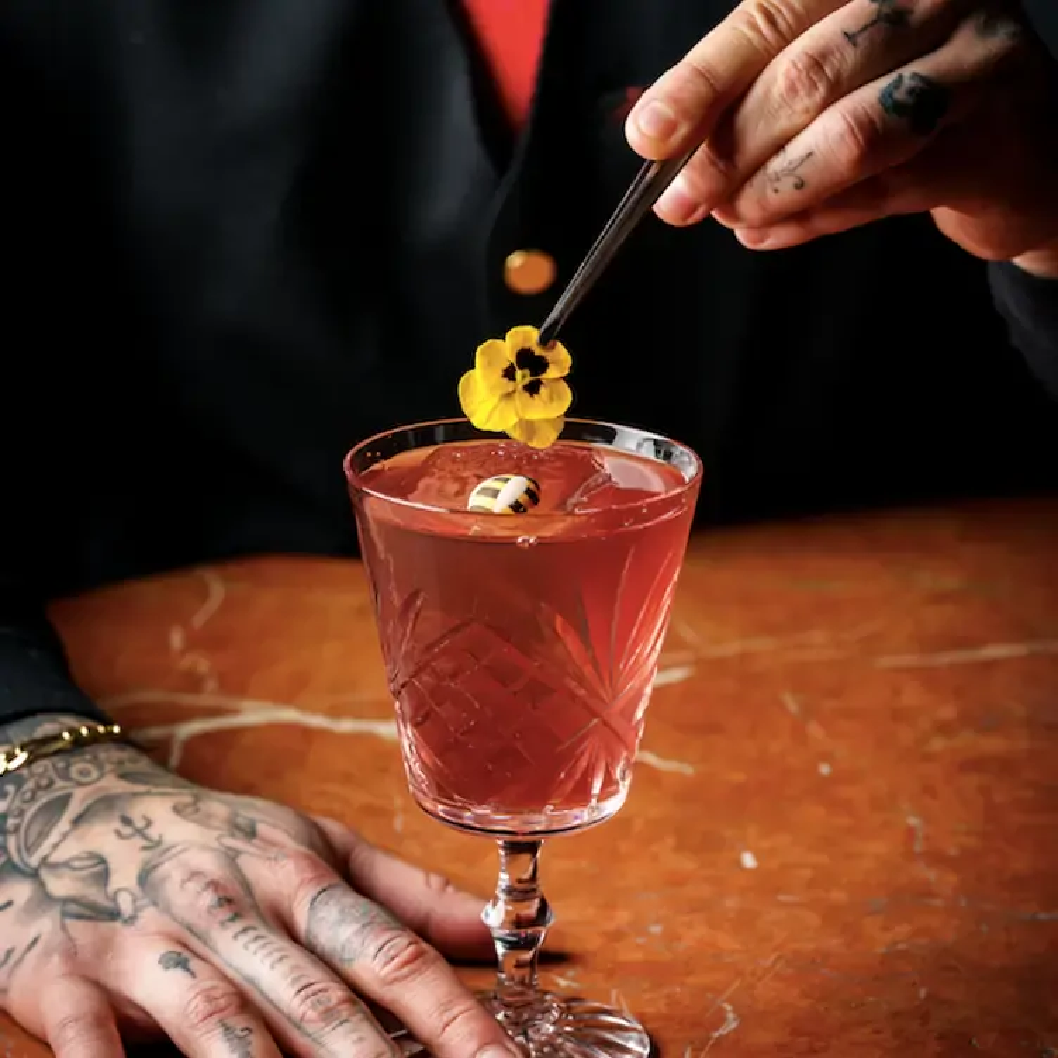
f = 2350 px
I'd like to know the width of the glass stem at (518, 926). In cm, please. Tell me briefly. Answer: About 1.5 cm.
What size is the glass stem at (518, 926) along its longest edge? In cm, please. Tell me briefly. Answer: Maybe 4.3 cm.
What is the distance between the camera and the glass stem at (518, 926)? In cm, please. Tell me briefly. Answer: Around 56.5 cm.
